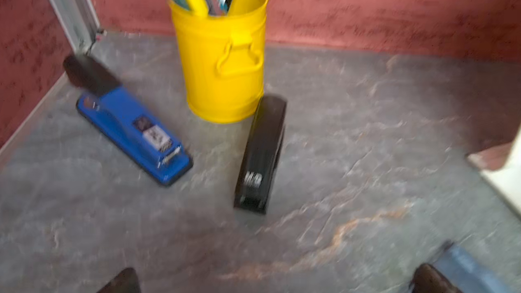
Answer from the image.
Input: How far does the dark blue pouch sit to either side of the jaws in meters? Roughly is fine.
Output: 0.17 right
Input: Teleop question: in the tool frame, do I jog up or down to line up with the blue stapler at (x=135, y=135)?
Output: down
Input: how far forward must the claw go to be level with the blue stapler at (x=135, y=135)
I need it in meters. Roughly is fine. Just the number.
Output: 0.14
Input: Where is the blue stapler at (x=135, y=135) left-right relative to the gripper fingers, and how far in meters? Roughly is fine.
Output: 0.12 left
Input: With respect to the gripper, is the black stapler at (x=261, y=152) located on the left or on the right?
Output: left
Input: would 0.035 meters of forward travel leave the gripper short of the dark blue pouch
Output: Yes.
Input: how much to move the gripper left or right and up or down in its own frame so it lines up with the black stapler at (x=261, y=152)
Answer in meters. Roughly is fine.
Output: 0.01 left, 0.04 down
